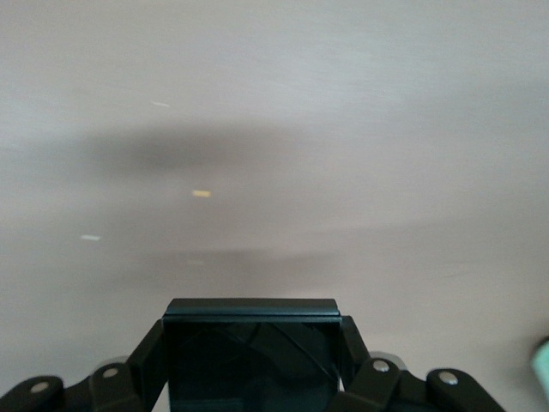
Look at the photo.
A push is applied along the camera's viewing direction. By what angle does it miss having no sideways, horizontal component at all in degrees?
15 degrees
